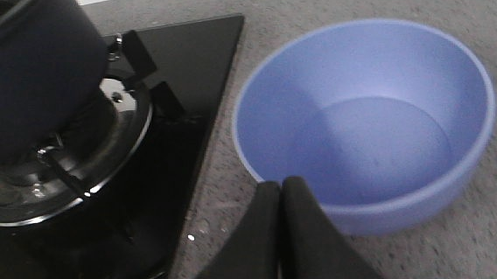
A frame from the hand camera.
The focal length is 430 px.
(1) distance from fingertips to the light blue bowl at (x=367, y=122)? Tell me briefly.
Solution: 205 millimeters in a straight line.
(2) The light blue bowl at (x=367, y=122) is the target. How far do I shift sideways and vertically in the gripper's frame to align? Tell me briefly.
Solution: You'd move 64 millimeters right and 57 millimeters down.
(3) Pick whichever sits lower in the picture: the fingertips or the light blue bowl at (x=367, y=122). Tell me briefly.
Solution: The fingertips are lower in the picture.
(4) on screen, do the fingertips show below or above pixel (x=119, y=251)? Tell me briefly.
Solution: The fingertips appear above pixel (x=119, y=251) in the picture.
